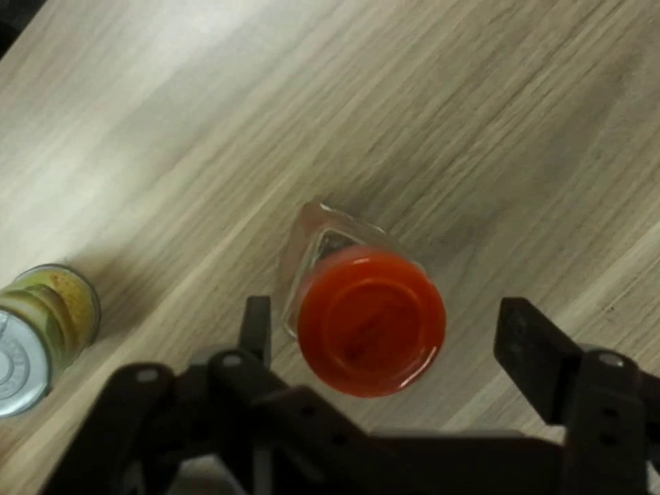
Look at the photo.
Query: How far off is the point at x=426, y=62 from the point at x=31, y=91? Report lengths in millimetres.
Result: Roughly 180 millimetres in a straight line.
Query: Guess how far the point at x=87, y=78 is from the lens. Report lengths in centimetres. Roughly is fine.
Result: Close to 22 centimetres.
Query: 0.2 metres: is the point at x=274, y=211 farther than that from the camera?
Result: Yes
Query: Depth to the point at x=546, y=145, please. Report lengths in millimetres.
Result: That's 252 millimetres.
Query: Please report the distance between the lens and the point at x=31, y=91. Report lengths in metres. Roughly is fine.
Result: About 0.22 metres from the camera.
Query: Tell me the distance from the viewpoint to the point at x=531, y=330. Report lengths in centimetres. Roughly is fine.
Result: Looks like 15 centimetres.
